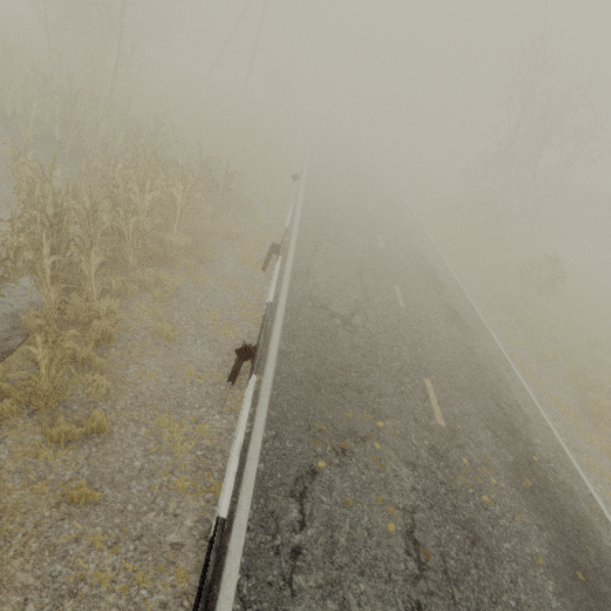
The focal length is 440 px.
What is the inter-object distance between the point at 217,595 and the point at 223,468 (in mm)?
1741

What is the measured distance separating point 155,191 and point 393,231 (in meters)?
13.1

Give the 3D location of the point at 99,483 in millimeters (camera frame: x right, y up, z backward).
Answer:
(-2538, -2195, -5141)

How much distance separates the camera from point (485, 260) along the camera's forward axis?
23535mm

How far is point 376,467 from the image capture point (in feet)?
23.1

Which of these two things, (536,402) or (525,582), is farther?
(536,402)

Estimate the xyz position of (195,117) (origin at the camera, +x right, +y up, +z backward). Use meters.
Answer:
(-6.35, 10.68, -25.40)

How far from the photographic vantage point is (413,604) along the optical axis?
525 cm

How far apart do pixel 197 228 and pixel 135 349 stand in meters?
5.12

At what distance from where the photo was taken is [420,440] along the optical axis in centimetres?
812

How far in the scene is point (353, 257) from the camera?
1545cm

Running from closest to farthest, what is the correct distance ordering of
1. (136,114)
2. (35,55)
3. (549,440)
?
(549,440), (136,114), (35,55)

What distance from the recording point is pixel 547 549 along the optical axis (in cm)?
707

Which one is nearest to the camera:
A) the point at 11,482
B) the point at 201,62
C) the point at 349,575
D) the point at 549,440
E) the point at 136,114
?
the point at 11,482

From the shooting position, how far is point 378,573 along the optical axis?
5.43 m

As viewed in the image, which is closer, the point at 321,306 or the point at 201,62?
the point at 321,306

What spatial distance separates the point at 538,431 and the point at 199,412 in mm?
8096

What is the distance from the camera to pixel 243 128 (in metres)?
27.8

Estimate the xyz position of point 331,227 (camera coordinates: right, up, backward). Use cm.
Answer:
(97, 304, -1758)

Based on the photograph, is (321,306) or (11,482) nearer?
(11,482)

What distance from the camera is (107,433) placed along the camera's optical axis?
19.0 feet

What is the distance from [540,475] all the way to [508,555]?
2786mm
